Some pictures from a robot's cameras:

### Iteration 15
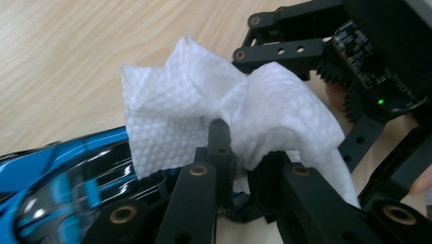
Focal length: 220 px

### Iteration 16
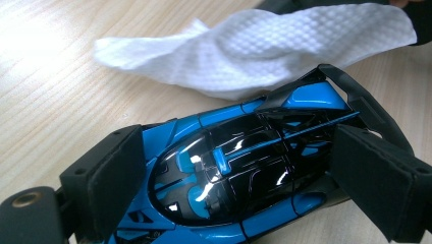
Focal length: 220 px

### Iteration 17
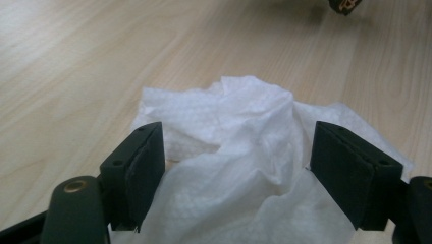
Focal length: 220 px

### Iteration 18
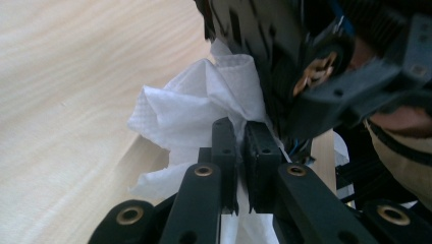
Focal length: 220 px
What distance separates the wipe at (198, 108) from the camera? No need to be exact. 4 inches.
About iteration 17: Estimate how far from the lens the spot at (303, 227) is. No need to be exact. 4 inches.
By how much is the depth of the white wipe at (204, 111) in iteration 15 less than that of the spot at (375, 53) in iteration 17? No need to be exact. 3 inches.
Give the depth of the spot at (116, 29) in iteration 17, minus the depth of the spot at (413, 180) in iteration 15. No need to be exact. 3 inches.
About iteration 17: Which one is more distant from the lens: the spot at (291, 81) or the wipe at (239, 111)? The spot at (291, 81).
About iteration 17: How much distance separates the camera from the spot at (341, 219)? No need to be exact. 4 inches.
